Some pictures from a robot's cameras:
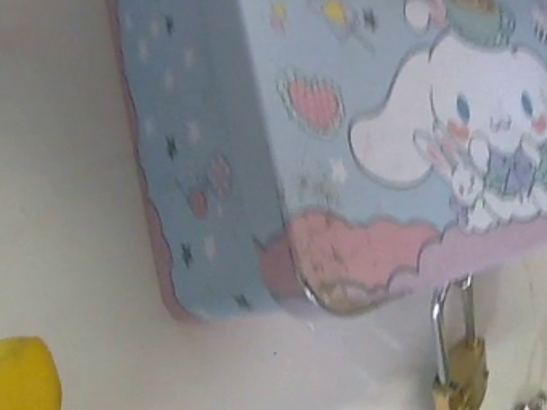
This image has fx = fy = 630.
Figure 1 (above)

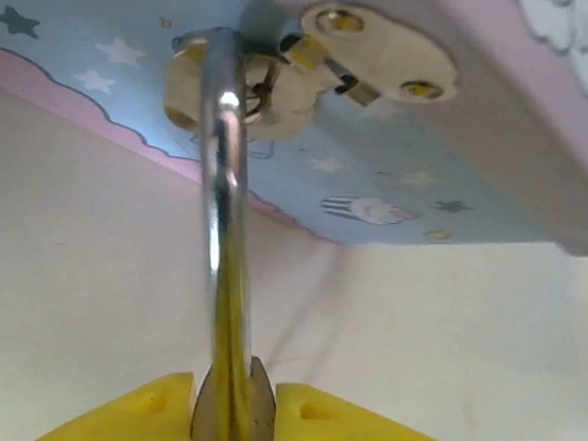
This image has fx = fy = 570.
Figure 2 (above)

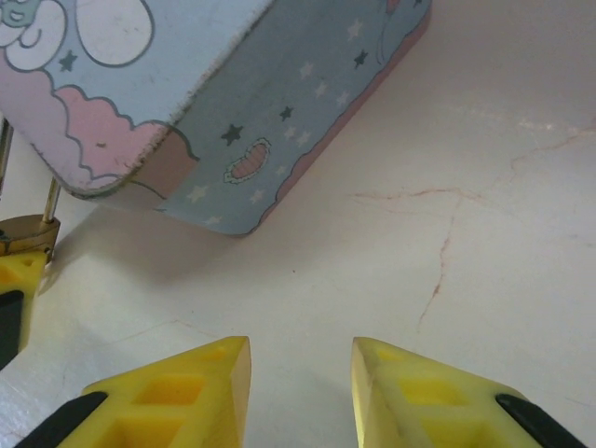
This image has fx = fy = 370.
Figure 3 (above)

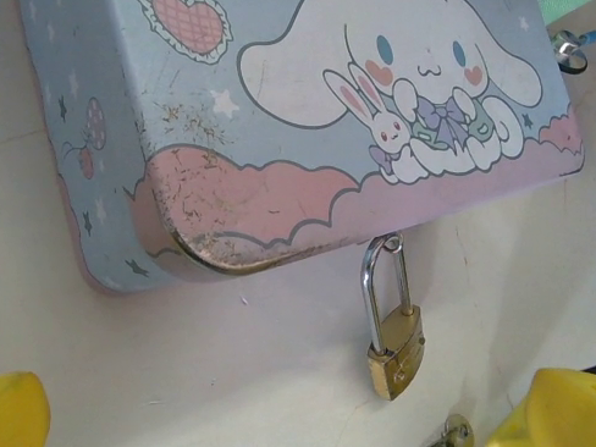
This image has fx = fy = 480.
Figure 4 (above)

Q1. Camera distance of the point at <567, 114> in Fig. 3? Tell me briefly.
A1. Looks like 12.2 centimetres.

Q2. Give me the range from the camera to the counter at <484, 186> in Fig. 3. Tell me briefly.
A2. Looks like 12.6 centimetres.

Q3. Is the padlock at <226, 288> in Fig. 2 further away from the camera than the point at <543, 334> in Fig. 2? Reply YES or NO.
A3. NO.

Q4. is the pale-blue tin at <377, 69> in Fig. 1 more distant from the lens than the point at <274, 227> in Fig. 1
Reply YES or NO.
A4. YES.

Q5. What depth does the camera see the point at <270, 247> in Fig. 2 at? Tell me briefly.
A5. The depth is 14.1 centimetres.

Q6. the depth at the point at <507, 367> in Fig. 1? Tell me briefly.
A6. 28.1 centimetres, roughly.

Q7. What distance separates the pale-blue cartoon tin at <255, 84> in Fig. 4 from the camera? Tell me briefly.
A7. I'd estimate 9.8 centimetres.

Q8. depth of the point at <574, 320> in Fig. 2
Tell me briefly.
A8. About 29.9 centimetres.

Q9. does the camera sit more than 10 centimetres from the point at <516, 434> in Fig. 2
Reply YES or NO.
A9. YES.

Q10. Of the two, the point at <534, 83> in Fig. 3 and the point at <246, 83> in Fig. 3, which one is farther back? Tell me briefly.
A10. The point at <534, 83> in Fig. 3 is further.

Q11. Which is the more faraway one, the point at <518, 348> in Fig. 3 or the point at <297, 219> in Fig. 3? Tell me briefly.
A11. The point at <297, 219> in Fig. 3 is the farther one.

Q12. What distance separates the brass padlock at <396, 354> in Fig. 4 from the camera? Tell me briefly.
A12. I'd say 18.0 centimetres.

